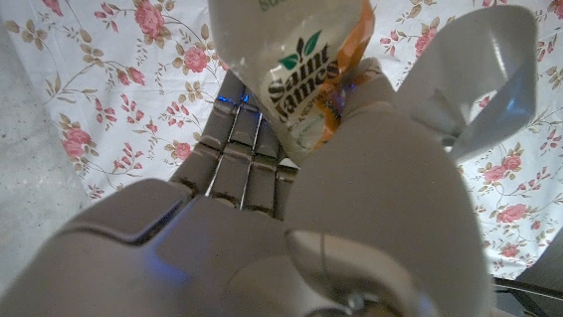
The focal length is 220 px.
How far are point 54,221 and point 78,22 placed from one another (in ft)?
2.02

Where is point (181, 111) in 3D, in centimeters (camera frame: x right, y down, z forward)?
(-24.6, -10.6, 53.0)

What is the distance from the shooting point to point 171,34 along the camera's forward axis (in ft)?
1.48

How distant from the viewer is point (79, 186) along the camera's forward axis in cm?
79.1

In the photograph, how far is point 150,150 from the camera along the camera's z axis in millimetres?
573

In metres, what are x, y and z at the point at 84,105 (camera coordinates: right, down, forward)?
(-0.474, -0.117, 0.506)

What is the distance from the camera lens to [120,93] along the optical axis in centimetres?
50.0

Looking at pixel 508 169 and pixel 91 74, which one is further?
pixel 508 169

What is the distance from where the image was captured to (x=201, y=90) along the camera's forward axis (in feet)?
1.67

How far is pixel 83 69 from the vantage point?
1.536 ft

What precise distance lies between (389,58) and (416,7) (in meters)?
0.09

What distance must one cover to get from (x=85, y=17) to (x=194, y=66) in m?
0.22

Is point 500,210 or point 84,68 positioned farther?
point 500,210

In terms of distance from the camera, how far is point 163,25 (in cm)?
44.3

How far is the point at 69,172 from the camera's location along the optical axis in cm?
73.5

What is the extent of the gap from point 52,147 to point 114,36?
0.48 m

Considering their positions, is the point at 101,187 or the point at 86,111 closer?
the point at 86,111
